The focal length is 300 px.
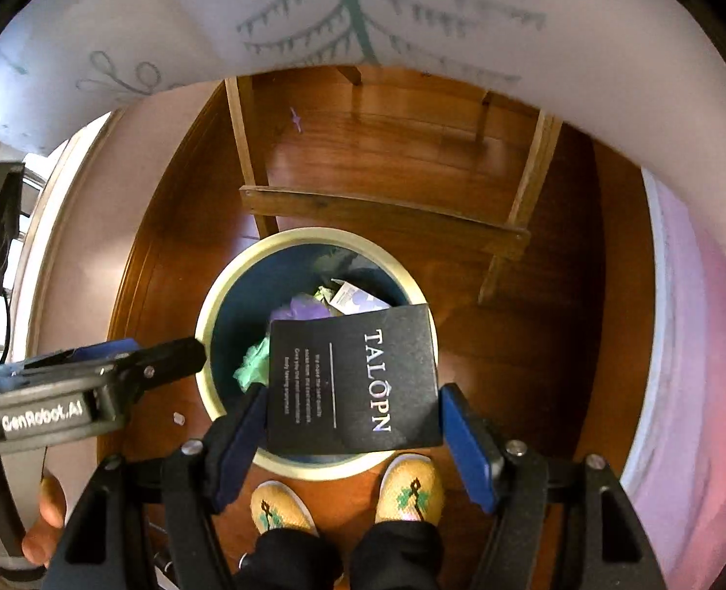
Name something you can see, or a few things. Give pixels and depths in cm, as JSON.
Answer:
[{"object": "flat black box", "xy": [352, 382], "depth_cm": 12.0}, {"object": "bin", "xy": [216, 314], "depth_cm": 29.0}]

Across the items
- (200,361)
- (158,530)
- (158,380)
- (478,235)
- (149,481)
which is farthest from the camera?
(158,530)

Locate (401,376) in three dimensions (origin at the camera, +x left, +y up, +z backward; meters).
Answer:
(-0.016, -0.033, -0.119)

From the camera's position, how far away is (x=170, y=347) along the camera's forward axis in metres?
0.113

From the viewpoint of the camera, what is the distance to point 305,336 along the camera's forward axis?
0.130 meters

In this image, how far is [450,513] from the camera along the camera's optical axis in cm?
41.5

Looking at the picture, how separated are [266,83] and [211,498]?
3.285 feet

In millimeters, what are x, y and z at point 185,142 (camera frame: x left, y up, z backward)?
(454, 404, -604)

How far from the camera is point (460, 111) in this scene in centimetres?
62.2

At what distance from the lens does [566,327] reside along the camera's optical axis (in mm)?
474

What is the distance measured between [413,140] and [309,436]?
66.2 cm

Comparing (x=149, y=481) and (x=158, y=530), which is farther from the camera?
(x=158, y=530)

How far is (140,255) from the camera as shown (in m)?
0.562

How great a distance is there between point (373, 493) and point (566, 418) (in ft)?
1.282

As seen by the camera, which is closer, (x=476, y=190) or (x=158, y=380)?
(x=158, y=380)

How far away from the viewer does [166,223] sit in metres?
0.620

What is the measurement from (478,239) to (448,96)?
51.4 cm

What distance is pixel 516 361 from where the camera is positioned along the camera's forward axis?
47.4 centimetres
